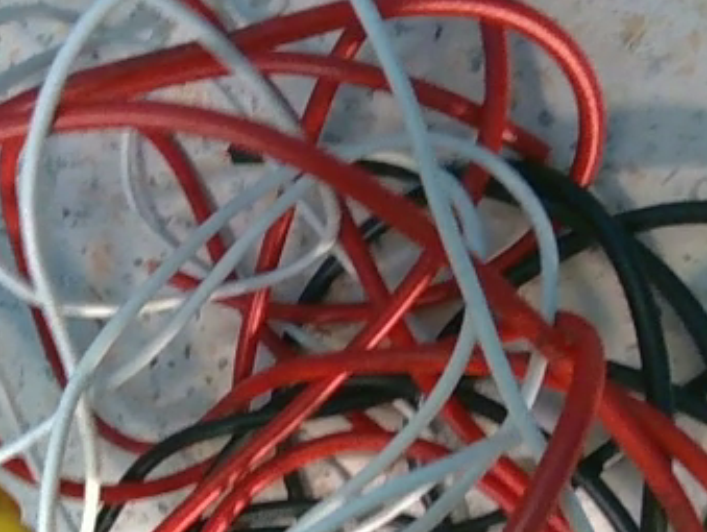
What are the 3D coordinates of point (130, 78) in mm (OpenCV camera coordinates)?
(-27, -22, 98)

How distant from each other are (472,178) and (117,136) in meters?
0.075

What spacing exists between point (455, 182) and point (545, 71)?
0.078ft

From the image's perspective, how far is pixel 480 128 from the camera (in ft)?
0.368

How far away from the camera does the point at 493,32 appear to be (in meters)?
0.113

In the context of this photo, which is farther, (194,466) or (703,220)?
(194,466)

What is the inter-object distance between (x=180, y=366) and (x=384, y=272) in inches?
1.96

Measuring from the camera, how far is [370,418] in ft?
0.417

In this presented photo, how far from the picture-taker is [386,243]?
0.130m

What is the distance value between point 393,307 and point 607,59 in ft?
0.144

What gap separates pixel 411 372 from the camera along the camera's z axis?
11.4 cm

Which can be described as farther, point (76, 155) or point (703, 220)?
point (76, 155)

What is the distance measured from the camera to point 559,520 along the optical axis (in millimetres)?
114

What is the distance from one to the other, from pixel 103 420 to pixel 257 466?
5.5 cm

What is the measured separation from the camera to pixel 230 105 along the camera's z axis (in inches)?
5.33

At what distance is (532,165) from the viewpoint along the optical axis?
0.111 m

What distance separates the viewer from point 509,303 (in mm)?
94

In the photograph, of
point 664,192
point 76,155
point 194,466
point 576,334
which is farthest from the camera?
point 76,155

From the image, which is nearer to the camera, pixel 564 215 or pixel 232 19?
pixel 564 215

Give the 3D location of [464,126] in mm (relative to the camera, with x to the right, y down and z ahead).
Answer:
(16, -20, 121)

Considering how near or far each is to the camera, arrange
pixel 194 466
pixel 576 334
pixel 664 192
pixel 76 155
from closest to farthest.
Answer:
pixel 576 334 < pixel 664 192 < pixel 194 466 < pixel 76 155

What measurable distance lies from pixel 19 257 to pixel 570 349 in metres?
0.120

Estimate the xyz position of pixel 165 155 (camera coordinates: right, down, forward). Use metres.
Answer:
(-0.034, -0.020, 0.147)
